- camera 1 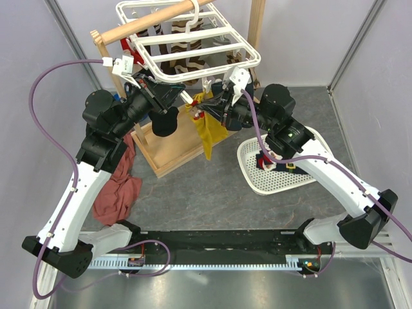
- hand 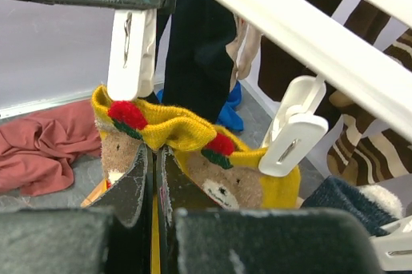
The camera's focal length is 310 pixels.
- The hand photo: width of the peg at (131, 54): 0.020 m
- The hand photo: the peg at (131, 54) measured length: 0.039 m
